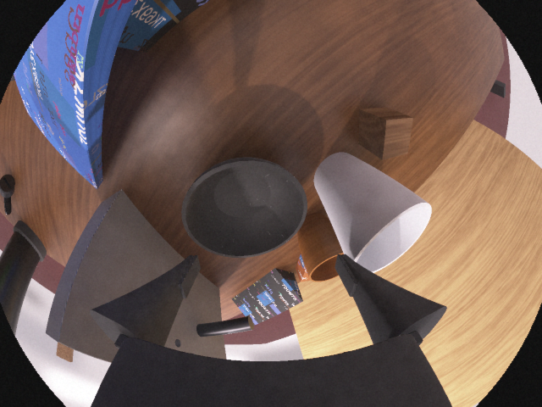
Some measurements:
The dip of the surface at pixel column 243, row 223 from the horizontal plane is 38°.
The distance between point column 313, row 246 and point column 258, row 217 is 2.2 inches.
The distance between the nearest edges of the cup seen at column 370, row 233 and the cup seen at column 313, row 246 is 0.3 inches.
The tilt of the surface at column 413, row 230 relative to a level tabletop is 83°.
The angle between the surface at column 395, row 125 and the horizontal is 0°.
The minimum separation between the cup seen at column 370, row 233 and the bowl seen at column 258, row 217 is 0.6 inches.
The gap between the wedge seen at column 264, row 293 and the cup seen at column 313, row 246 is 2.7 inches.
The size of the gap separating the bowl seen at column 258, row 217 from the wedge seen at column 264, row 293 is 3.7 inches.
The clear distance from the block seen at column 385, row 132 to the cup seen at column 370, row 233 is 0.3 inches.
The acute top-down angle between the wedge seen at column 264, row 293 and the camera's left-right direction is 49°.
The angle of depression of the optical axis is 50°.
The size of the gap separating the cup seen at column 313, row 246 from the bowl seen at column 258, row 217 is 0.8 inches.
